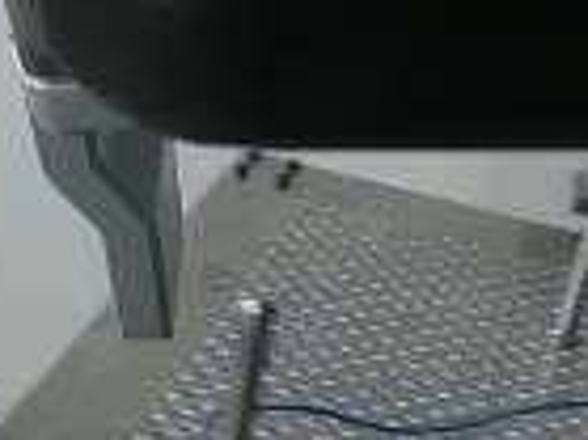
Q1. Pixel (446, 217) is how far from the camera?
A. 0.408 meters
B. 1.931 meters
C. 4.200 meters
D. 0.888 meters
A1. D

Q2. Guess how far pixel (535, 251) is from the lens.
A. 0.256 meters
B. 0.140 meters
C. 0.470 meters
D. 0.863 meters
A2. D

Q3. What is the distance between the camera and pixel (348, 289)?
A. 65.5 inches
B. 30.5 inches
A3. B

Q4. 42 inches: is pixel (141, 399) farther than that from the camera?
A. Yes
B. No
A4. B

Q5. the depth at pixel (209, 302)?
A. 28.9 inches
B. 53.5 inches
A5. A

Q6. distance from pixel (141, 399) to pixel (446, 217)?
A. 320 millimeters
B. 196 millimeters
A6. A

